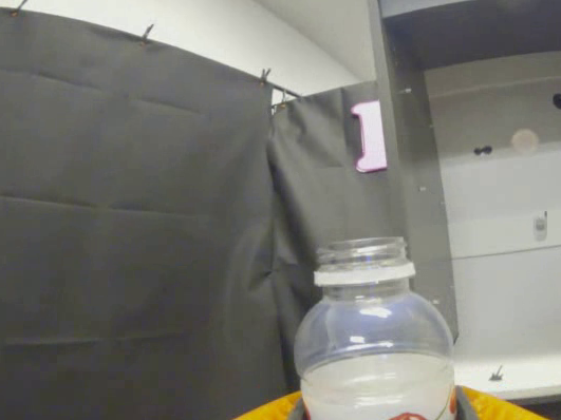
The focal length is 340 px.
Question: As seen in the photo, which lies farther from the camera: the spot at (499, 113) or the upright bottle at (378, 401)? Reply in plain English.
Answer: Of the spot at (499, 113) and the upright bottle at (378, 401), the more distant from the viewpoint is the spot at (499, 113).

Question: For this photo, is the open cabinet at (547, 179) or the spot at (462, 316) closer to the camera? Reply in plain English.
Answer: Of the spot at (462, 316) and the open cabinet at (547, 179), the one nearer the lens is the open cabinet at (547, 179).

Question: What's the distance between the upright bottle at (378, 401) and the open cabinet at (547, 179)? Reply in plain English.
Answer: The distance separating the upright bottle at (378, 401) and the open cabinet at (547, 179) is roughly 595 mm.

